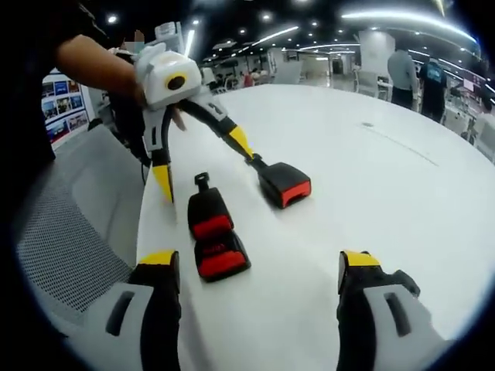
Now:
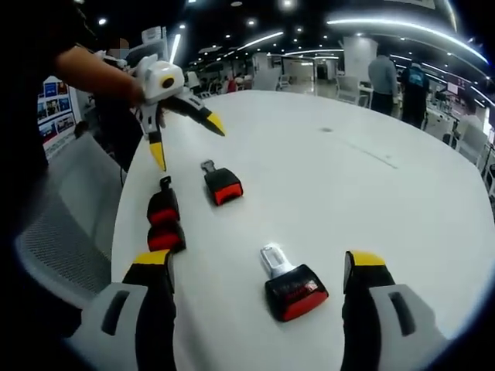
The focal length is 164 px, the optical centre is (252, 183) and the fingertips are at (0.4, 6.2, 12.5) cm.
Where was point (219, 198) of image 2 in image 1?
[286, 198]
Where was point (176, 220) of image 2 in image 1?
[231, 228]
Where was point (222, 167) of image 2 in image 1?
[277, 162]
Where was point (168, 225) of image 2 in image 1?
[224, 236]
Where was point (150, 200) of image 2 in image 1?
[189, 203]
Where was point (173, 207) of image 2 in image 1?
[224, 212]
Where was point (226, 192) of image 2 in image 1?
[295, 192]
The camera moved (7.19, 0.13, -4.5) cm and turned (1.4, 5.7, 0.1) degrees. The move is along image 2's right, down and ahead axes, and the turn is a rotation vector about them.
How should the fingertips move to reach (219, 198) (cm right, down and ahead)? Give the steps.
Same point in image 1: (286, 198)
Lens distortion: small
With the camera's turn undone = (286, 198) rotated by (-1.4, -5.7, -0.1) degrees = (269, 202)
Disparity in x = 269 − 219 = 50 px
Pixels from centre = 269 − 252 = 17 px
Depth = (focal length × move right − pixels from centre × move ahead) ÷ disparity = (164 × 7.19 − 17 × (-4.5)) ÷ 50 = (1179.16 − (-76.5)) ÷ 50 = 1255.66 ÷ 50 = 25.1 cm
Right of the camera = (x − centre x) × depth ÷ focal length = (219 − 252) × 25.1 ÷ 164 = -5.1 cm
Down from the camera = (y − centre y) × depth ÷ focal length = (198 − 183) × 25.1 ÷ 164 = 2.3 cm
Offset = (right, down, depth) − fingertips = (-5.1, 2.3, 25.1) − (0.4, 6.2, 12.5) = (-5.5, -3.9, 12.6) cm
Would closing now pinch that exact spot? no
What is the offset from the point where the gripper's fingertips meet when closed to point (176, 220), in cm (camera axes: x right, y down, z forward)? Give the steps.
Same point in image 1: (231, 228)
Lens distortion: too large to triangulate
Depth ≈ 22.7 cm
Right of the camera ≈ -11.5 cm
Down from the camera ≈ 5.7 cm
Offset = (right, down, depth) − fingertips = (-11.5, 5.7, 22.7) − (0.4, 6.2, 12.5) = (-11.9, -0.5, 10.2) cm
Would closing now pinch that exact spot? no
